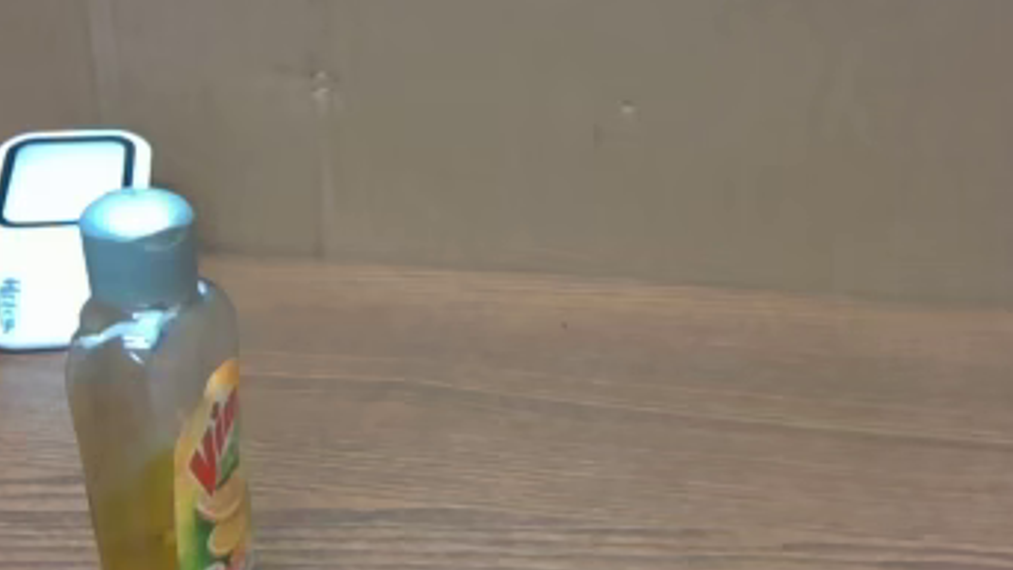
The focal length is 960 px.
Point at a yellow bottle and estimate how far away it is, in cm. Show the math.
Pixel: (155, 344)
Edge pixels: (81, 453), (236, 435)
Span in pixels = sqrt((236 - 81)^2 + (453 - 435)^2) = 156 px
Physical span: about 4.6 cm
Depth = focal length * physical span / span in pixels = 960 * 4.6 / 156 = 28.3 cm
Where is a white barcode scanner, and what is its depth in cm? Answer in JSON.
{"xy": [57, 169], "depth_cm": 54.7}
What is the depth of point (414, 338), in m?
0.549
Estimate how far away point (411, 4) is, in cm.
57.3
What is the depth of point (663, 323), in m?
0.580
